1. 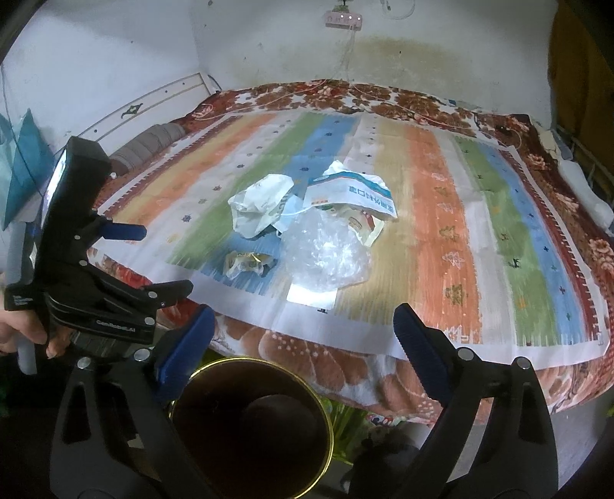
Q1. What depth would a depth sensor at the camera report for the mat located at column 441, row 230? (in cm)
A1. The distance between the lens and the mat located at column 441, row 230 is 38.5 cm.

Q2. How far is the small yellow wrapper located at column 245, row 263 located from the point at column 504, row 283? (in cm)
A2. The segment joining the small yellow wrapper located at column 245, row 263 and the point at column 504, row 283 has a length of 42.8 cm.

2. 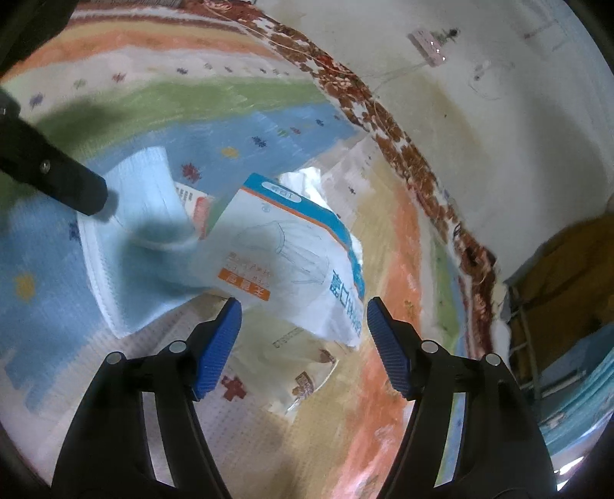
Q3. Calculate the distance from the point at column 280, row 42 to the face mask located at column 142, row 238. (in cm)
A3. Straight-line distance, the point at column 280, row 42 to the face mask located at column 142, row 238: 96.4 cm.

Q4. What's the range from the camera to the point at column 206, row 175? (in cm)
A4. In camera coordinates, the point at column 206, row 175 has a depth of 20.0 cm.

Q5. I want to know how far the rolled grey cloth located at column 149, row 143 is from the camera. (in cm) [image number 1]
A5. The photo places the rolled grey cloth located at column 149, row 143 at a depth of 78.9 cm.

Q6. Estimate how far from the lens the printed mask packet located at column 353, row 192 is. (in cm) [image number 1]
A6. Seen from the camera, the printed mask packet located at column 353, row 192 lies at a depth of 36.8 cm.

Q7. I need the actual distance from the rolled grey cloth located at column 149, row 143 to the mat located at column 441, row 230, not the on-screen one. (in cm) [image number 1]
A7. The estimated distance from the mat located at column 441, row 230 to the rolled grey cloth located at column 149, row 143 is 108.2 cm.

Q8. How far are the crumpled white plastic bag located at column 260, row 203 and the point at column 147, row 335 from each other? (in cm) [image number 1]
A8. The crumpled white plastic bag located at column 260, row 203 and the point at column 147, row 335 sit about 28.9 cm from each other.

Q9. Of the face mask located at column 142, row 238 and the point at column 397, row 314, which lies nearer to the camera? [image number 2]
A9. Measured from the camera, the closer of the face mask located at column 142, row 238 and the point at column 397, row 314 is the face mask located at column 142, row 238.

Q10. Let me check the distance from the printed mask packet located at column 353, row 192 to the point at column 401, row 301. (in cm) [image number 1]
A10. The point at column 401, row 301 lies at a distance from the printed mask packet located at column 353, row 192 of about 18.4 cm.

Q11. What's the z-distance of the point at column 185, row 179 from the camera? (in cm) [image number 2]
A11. Looking through the camera, the point at column 185, row 179 is about 18.2 cm away.

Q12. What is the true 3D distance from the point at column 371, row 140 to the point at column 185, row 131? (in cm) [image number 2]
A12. The point at column 371, row 140 and the point at column 185, row 131 are 59.3 cm apart.

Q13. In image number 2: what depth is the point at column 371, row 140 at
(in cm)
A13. The scene depth at the point at column 371, row 140 is 65.6 cm.

